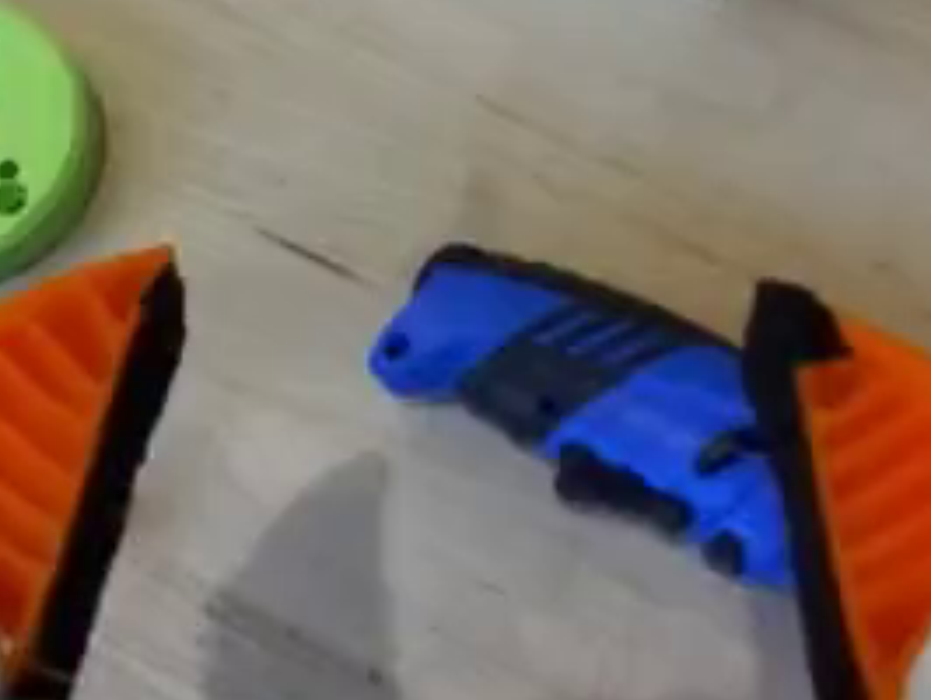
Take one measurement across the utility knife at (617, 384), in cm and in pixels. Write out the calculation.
Real span ≈ 5.3 cm
Edge pixels: (565, 498), (655, 305)
Span in the image = sqrt((655 - 565)^2 + (498 - 305)^2) = 213 px
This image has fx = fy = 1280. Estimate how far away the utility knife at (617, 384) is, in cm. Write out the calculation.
Depth = focal length * real span / span in the image = 1280 * 5.3 / 213 = 31.8 cm
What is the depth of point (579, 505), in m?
0.335
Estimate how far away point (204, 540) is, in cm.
33.4
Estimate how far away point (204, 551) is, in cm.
33.2
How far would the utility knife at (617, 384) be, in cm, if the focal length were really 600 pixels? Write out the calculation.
Depth = focal length * real span / span in the image = 600 * 5.3 / 213 = 14.9 cm
